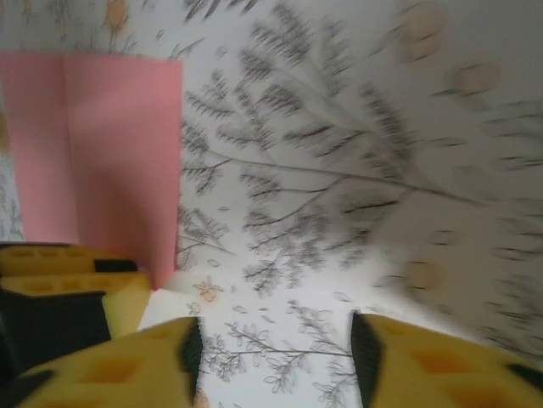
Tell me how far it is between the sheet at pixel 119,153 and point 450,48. 0.156 m
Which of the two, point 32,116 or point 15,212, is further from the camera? Point 15,212
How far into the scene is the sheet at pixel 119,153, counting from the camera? 0.173 m
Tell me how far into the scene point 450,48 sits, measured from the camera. 0.082 m
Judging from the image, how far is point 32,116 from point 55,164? 0.038 m
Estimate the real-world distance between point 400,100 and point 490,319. 0.065 m
